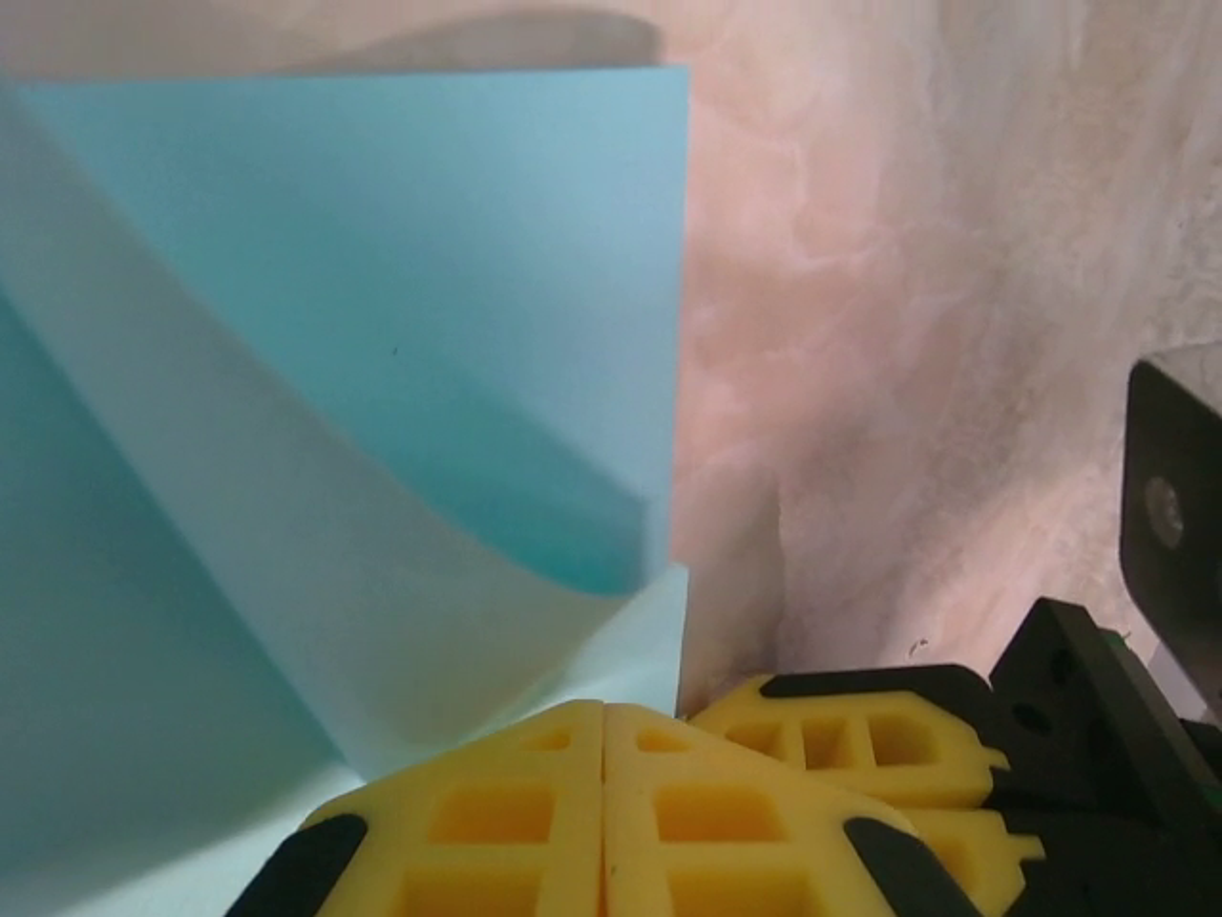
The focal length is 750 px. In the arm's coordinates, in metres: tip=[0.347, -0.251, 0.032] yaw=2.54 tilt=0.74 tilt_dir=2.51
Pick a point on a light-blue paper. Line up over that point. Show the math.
Light-blue paper: at (340, 333)
Spot straight below the gripper: (531, 676)
Gap right in the image ≈ -0.019 m
Gap up in the image ≈ 0.052 m
Image right, in the arm's axes = (cos(yaw), sin(yaw)) = (cos(2.54), sin(2.54)) = (-0.824, 0.566)
Image up, in the arm's axes = (-sin(yaw), cos(yaw)) = (-0.566, -0.824)
Move = gap right × image right + gap up × image up = -0.019 × (-0.824, 0.566) + 0.052 × (-0.566, -0.824) = (-0.014, -0.054) m
Target = tip + move = (0.347, -0.251) + (-0.014, -0.054) = (0.333, -0.305) m
Length of the move = √((-0.014)² + (-0.054)²) = 0.056 m
Lined up to begin with (within 0.02 m)? 0.056 ≥ 0.02, so no
